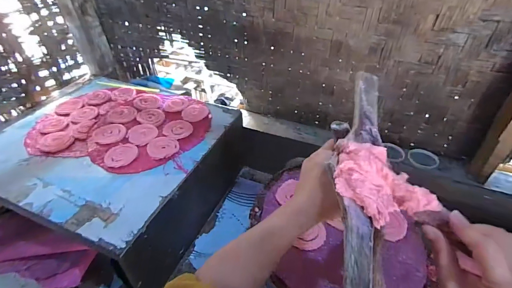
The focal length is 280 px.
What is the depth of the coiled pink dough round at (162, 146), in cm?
74.8
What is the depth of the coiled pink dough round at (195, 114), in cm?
87.5
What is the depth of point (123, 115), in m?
0.871
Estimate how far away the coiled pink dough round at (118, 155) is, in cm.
72.9
